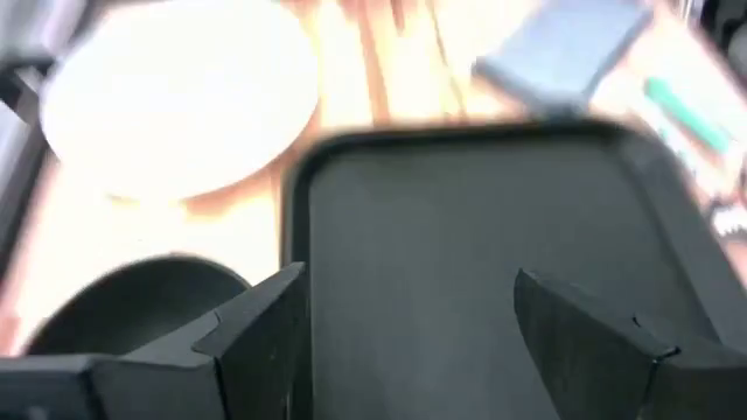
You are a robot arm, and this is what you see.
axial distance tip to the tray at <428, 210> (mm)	266
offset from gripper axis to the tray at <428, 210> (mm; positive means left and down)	[-42, 74]
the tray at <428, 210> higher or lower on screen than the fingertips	higher
